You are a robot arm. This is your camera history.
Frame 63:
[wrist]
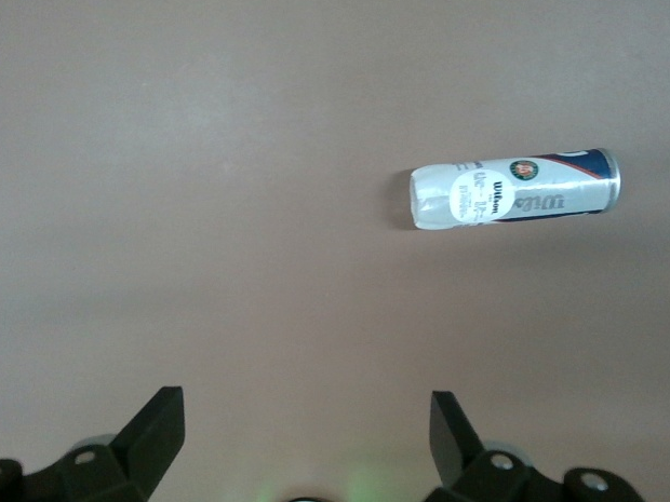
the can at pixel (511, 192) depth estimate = 45.1 centimetres
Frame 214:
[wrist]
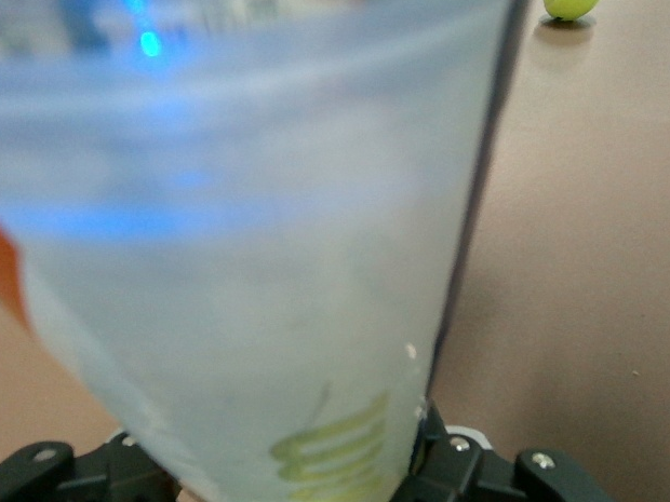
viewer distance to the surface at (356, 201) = 29.0 centimetres
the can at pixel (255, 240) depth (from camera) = 25.2 centimetres
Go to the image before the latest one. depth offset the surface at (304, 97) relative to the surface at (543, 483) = 40.1 centimetres
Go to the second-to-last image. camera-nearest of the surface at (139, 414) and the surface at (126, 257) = The surface at (139, 414)
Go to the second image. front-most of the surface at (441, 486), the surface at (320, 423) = The surface at (441, 486)
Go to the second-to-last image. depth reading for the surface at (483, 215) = 46.3 centimetres
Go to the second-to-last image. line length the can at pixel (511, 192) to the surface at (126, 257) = 49.5 centimetres
